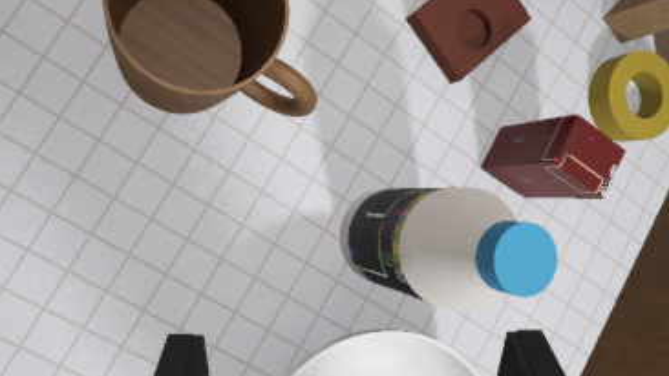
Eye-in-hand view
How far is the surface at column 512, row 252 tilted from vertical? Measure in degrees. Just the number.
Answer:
90
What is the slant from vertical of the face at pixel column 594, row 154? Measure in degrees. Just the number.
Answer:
90
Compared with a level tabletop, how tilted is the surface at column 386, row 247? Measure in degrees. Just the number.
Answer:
90
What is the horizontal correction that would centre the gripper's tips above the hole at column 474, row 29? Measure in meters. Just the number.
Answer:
0.209
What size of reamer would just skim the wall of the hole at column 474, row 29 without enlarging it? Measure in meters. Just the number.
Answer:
0.025
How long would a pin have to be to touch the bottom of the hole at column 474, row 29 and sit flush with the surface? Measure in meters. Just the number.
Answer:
0.007
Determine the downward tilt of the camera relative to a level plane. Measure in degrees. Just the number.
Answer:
71
